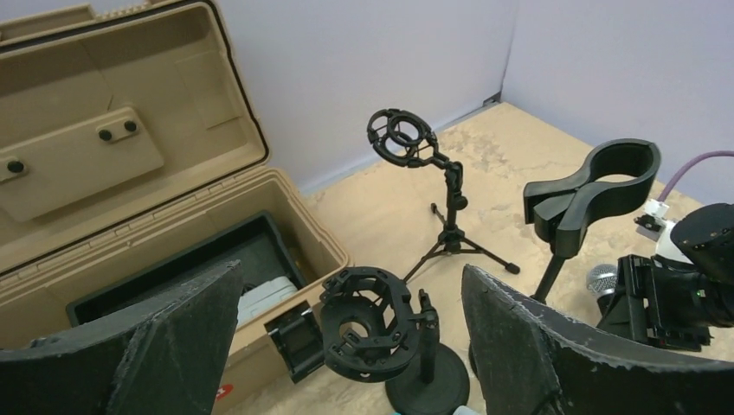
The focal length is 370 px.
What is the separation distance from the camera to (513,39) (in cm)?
87.6

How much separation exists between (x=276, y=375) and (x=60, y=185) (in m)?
0.356

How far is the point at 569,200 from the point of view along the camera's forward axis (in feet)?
0.866

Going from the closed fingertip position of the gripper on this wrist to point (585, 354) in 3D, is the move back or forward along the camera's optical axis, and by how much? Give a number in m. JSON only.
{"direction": "back", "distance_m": 0.082}

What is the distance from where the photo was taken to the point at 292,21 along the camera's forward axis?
0.563 meters

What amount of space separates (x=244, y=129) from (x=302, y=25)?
0.192 m

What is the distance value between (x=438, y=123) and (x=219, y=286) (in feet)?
2.763

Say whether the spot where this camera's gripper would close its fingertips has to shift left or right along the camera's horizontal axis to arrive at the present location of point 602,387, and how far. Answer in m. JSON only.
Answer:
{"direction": "right", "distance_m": 0.046}

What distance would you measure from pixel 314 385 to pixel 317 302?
0.581ft

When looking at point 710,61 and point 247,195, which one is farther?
point 710,61

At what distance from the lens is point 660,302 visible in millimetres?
398

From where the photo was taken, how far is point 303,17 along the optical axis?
0.571m

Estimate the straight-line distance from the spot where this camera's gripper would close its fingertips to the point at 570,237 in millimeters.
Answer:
182

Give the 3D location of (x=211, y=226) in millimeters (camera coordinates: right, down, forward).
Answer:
(-232, 23, 533)

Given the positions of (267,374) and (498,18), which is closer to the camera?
(267,374)

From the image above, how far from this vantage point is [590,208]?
10.21 inches

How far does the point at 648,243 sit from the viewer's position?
609 mm

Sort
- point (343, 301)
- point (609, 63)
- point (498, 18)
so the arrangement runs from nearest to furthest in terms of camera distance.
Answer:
point (343, 301) → point (609, 63) → point (498, 18)

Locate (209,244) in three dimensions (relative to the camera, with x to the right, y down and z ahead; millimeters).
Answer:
(-234, 48, 533)

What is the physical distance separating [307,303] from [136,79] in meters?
0.337

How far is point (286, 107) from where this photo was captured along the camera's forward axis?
64.8 cm

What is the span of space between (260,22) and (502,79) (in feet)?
2.129

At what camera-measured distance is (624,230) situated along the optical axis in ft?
2.076

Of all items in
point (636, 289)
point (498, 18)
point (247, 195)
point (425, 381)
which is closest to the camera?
point (636, 289)

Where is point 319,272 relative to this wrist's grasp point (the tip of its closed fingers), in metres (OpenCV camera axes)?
(-0.070, 0.067, 0.401)

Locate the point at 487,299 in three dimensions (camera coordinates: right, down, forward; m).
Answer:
(0.036, 0.028, 0.116)

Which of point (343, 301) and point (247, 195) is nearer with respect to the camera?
point (343, 301)
